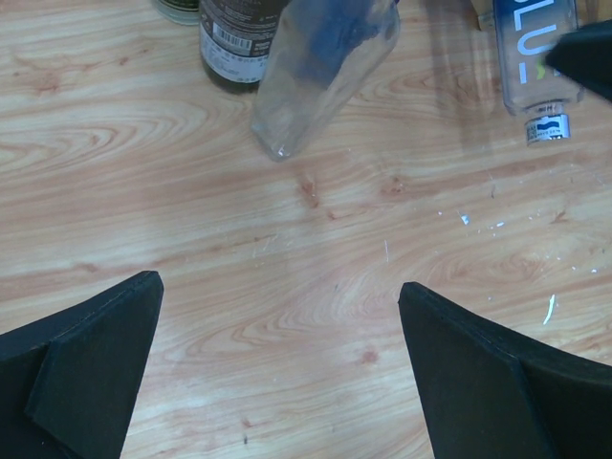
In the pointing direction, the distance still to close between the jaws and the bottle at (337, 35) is 124mm.
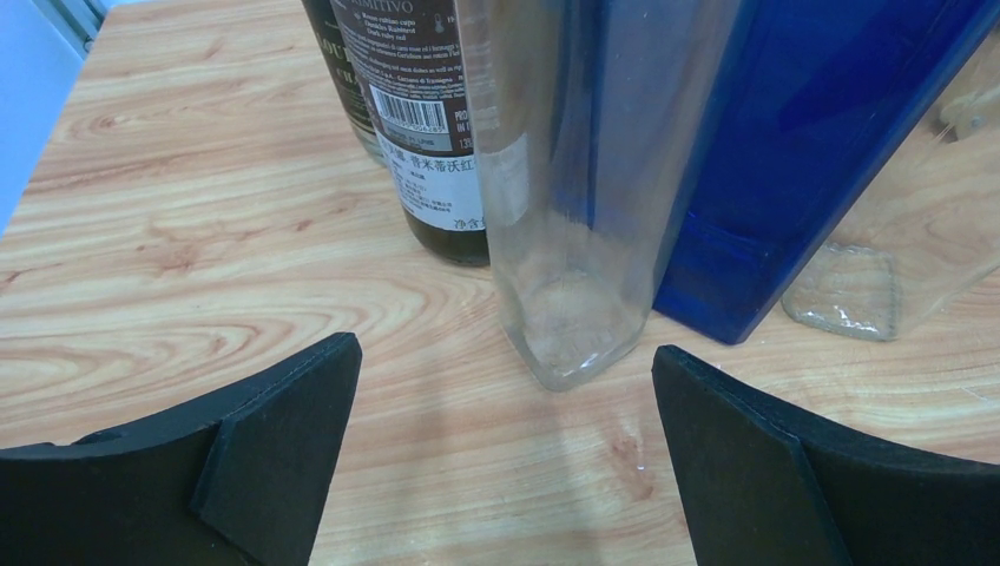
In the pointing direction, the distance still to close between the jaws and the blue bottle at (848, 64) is 36mm.
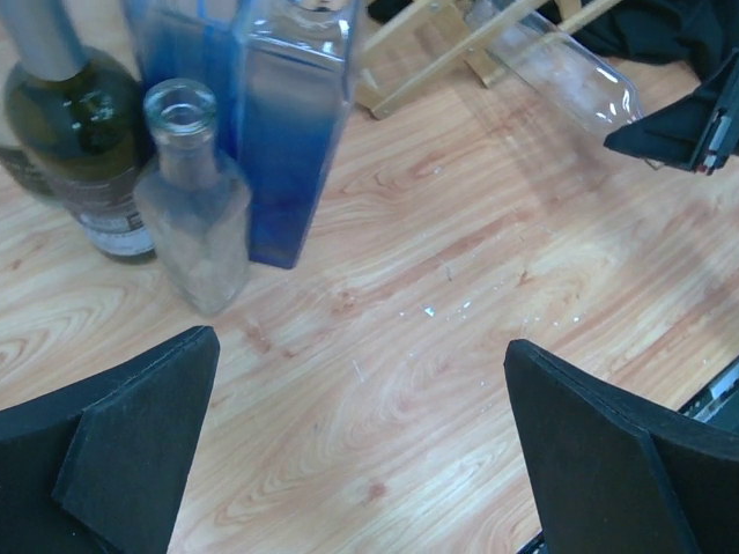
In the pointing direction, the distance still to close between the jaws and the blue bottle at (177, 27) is 166mm.
